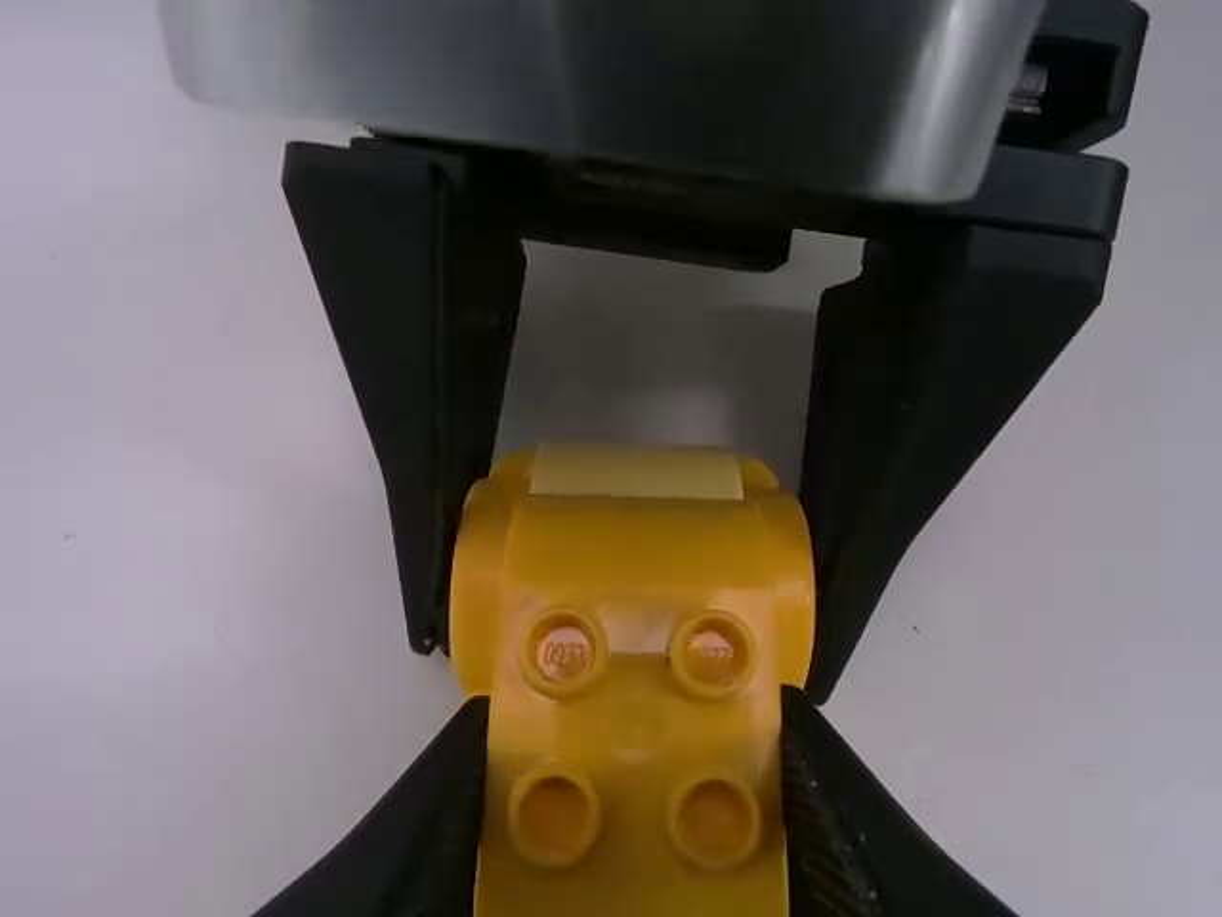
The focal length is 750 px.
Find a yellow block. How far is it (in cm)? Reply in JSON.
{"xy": [634, 583], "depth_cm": 8.4}
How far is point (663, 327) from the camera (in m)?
0.160
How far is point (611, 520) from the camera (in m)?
0.090
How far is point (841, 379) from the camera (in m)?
0.118
